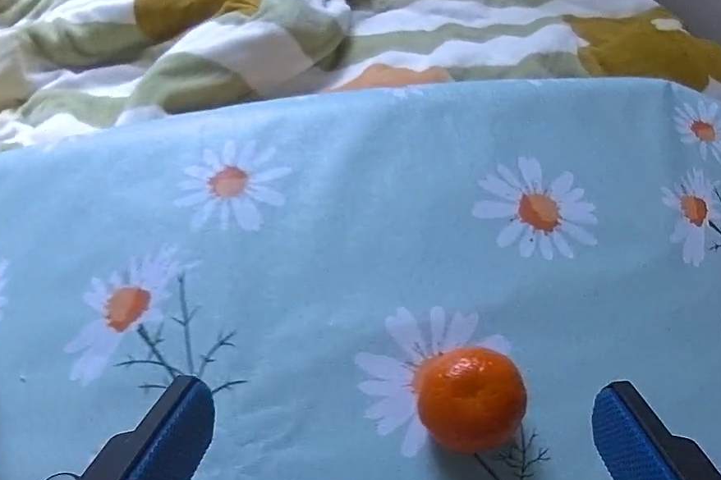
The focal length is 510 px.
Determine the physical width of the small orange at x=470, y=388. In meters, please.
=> approximately 0.036 m
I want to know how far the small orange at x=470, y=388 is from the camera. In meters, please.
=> approximately 0.156 m
